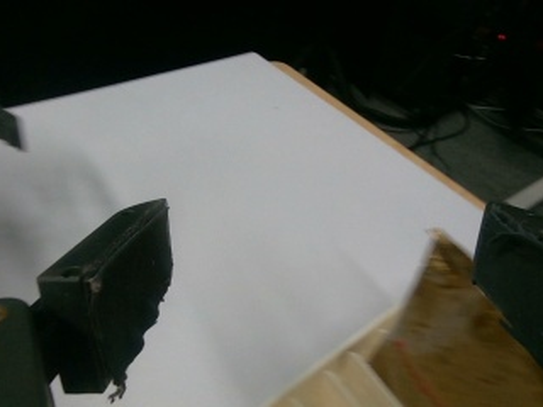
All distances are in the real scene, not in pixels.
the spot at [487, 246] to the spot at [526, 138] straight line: 2.021 meters
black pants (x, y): No black pants in this image
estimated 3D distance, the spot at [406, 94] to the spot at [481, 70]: 0.453 meters
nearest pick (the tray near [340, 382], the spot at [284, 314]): The tray near [340, 382]
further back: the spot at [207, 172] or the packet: The spot at [207, 172]
